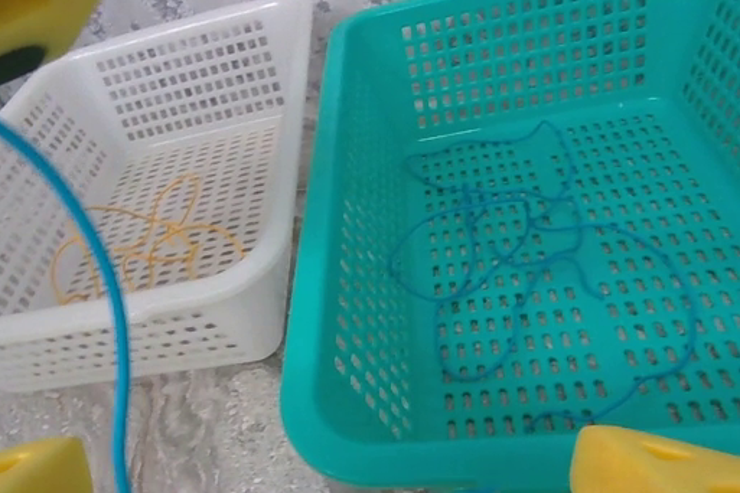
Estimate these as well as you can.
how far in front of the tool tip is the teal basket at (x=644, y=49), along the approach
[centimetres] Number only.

34.3

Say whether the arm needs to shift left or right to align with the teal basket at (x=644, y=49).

right

